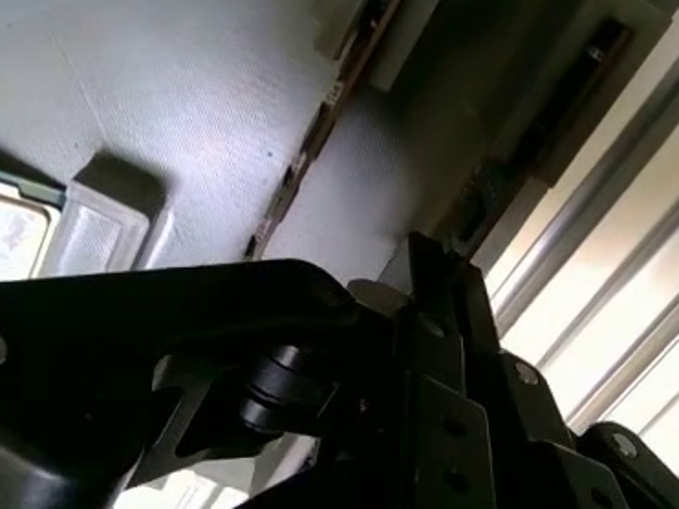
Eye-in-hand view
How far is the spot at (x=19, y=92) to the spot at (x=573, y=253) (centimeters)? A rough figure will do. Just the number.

13

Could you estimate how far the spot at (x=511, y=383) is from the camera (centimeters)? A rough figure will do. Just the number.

11

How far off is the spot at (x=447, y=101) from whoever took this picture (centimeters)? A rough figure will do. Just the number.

15

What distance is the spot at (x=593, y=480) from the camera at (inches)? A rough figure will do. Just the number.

4

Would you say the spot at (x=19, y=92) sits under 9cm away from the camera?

No

